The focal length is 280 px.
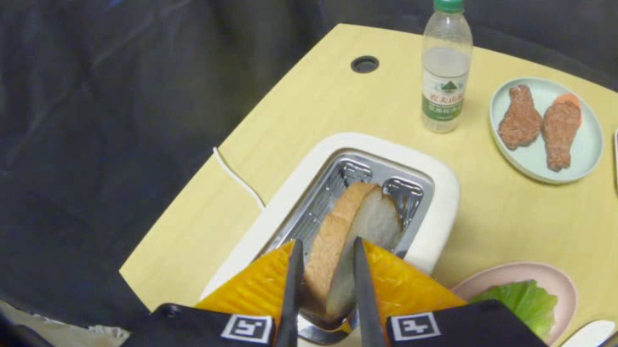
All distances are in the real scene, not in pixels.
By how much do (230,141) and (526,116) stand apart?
0.463 m

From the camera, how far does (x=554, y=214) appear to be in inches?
9.77

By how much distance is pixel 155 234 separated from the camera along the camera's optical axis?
383mm

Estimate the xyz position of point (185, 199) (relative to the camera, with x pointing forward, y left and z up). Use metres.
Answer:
(0.402, 0.191, -0.051)

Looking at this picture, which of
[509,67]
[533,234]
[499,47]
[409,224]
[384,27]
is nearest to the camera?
[409,224]

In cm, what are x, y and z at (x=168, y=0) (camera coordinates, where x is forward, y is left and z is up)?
(38.0, 28.3, 35.8)

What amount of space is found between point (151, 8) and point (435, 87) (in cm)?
51.2

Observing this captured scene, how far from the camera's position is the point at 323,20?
24.74 inches

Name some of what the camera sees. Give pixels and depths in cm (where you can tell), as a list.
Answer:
- white cable (237, 177)
- leafy greens (523, 304): 19.6 cm
- water bottle (447, 68)
- white toaster (440, 213): 15.5 cm
- pink plate (546, 271): 20.0 cm
- pale blue plate (592, 145)

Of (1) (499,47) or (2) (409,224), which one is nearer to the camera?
(2) (409,224)

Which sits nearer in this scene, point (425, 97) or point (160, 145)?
point (425, 97)

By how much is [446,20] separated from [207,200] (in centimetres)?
40.0

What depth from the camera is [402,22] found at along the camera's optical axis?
0.529 meters

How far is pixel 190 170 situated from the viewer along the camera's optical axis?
0.642 m

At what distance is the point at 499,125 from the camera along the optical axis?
12.43 inches

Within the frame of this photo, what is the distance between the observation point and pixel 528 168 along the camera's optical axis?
27.4 centimetres

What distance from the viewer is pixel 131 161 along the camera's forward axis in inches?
20.68

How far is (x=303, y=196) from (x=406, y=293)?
11.1 cm
